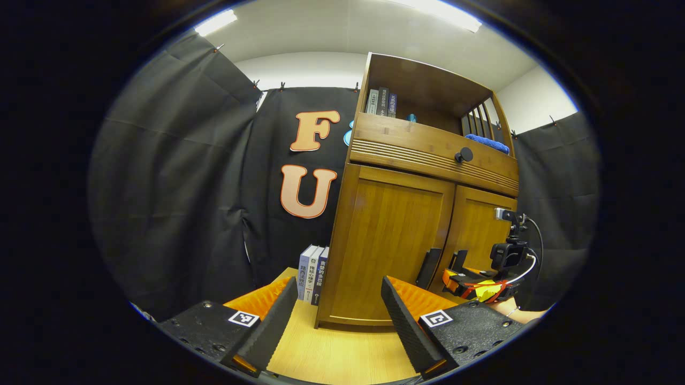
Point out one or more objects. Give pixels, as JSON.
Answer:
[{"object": "blue cloth", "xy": [487, 143]}, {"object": "wooden worktop", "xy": [342, 353]}]

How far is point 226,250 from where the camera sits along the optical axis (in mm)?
761

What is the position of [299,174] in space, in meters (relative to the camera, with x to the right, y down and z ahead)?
(-0.229, -0.135, 0.916)

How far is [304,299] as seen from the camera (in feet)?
1.936

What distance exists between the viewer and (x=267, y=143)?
36.54 inches

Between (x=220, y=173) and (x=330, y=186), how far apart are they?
0.616m

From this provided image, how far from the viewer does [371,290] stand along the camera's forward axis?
369 mm

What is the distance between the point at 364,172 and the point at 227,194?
79.7cm

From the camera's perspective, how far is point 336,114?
893 mm

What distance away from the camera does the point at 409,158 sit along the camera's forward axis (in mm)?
367

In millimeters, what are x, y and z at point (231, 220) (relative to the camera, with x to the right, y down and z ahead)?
(-617, 155, 809)

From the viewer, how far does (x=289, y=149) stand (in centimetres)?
92.4

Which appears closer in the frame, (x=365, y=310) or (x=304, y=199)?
(x=365, y=310)

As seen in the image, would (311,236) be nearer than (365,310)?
No

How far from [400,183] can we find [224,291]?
3.698 feet

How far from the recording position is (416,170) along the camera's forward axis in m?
0.365

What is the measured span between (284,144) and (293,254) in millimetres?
755

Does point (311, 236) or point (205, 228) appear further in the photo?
point (311, 236)
